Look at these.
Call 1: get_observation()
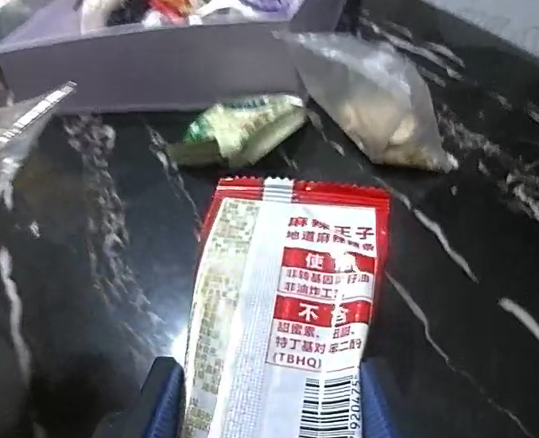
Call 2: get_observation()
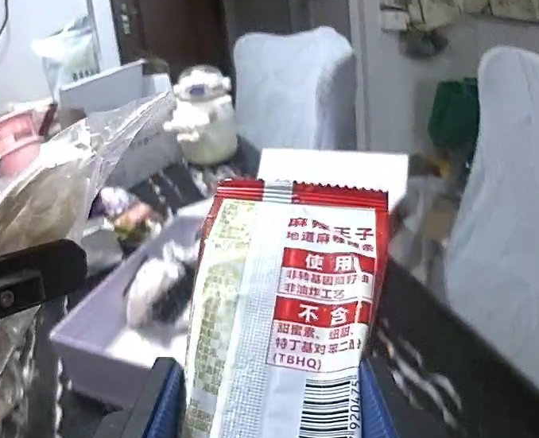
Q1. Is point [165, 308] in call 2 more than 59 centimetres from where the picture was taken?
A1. No.

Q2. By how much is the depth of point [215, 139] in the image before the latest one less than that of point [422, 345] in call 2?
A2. 16.1 centimetres.

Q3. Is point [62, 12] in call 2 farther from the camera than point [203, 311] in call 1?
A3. Yes.

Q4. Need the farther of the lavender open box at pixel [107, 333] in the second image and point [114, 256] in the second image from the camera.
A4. Point [114, 256] in the second image.

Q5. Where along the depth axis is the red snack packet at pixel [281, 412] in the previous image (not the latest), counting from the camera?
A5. 11.0 centimetres.

